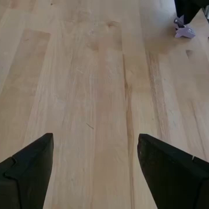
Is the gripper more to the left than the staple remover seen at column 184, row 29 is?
Yes
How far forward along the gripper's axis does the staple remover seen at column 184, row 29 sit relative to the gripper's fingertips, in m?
About 0.344 m
